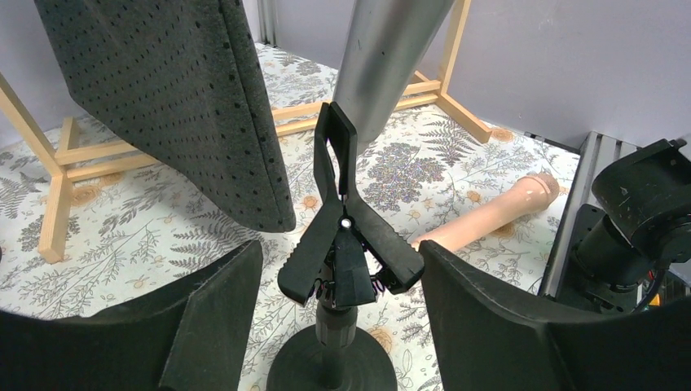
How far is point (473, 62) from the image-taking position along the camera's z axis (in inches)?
25.20

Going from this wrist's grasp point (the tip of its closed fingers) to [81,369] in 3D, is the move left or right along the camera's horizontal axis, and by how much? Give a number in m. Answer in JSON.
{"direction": "left", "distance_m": 0.037}

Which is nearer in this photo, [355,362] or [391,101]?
[391,101]

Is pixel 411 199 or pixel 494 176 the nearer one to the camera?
pixel 411 199

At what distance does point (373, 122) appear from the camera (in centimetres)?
16.3

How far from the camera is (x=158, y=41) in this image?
0.320m

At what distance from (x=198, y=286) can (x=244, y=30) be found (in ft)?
0.654

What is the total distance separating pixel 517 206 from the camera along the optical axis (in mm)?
421

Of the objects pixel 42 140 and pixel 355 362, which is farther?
pixel 42 140

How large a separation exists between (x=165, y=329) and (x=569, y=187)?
0.560 m

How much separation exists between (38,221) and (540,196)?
1.976ft

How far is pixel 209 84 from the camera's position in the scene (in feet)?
0.829

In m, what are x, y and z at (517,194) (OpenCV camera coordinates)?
(0.209, -0.006, 0.427)

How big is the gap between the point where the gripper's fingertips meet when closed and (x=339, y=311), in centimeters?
5.0

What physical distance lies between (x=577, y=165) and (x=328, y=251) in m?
0.554

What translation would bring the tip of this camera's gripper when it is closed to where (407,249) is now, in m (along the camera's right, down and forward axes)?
(0.024, -0.001, -0.025)

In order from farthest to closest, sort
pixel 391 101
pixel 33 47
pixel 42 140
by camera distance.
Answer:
pixel 33 47
pixel 42 140
pixel 391 101

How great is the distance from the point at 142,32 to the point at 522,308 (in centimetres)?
39.0

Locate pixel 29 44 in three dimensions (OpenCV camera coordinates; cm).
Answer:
(-45.1, -22.0, 49.4)

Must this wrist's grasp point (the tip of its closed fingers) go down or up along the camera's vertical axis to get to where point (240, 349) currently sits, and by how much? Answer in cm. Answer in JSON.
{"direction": "down", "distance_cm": 3.2}

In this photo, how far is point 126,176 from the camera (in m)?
0.472

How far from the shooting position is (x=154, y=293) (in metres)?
0.087

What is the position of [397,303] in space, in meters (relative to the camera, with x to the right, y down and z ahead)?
(0.051, 0.106, 0.357)

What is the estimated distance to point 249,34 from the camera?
239 mm

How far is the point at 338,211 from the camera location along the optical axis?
127 millimetres

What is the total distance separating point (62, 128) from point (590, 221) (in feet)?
2.430

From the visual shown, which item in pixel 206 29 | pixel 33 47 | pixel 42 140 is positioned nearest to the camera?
pixel 206 29
